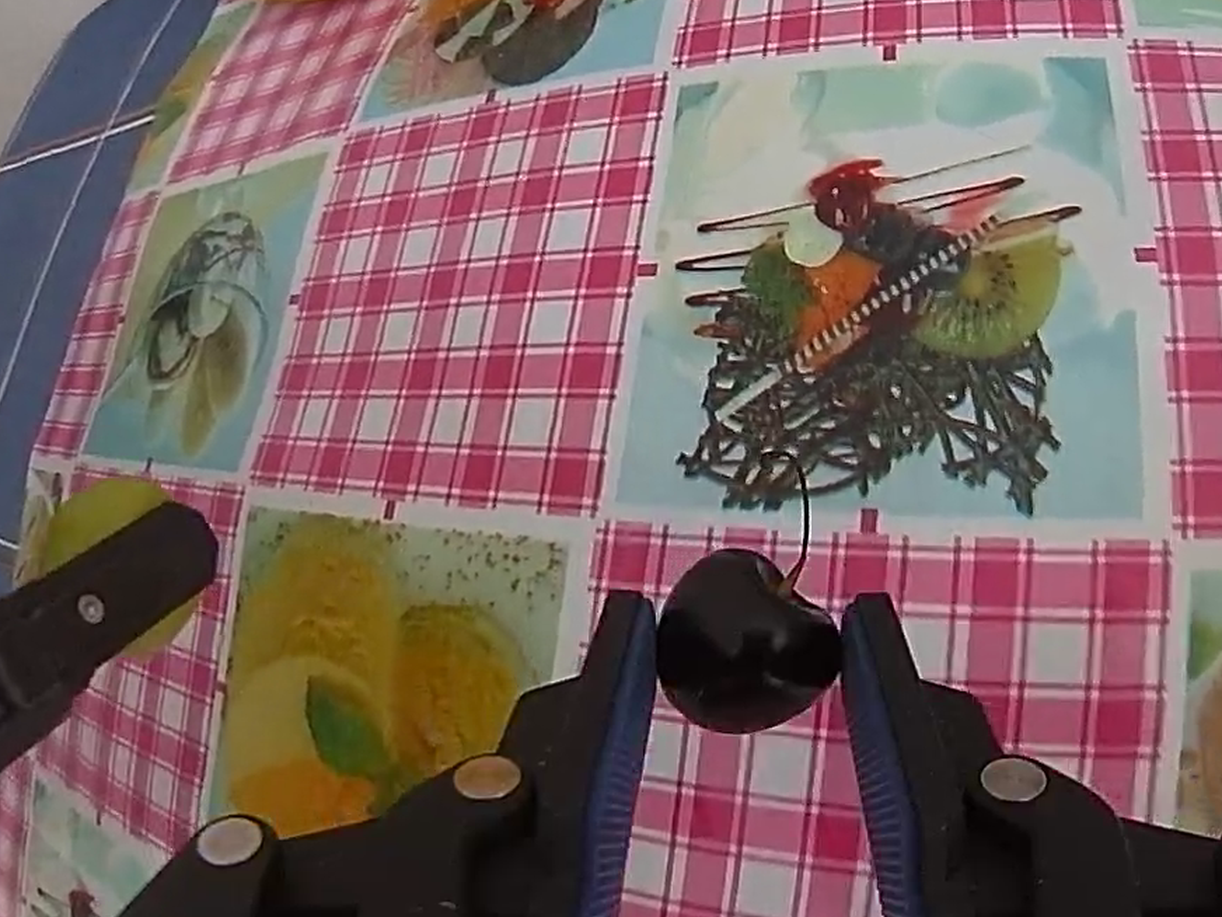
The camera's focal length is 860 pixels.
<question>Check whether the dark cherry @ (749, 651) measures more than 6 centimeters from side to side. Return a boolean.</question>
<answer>false</answer>
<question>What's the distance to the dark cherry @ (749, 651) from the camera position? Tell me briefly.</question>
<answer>Seen from the camera, the dark cherry @ (749, 651) lies at a depth of 11.6 centimeters.</answer>
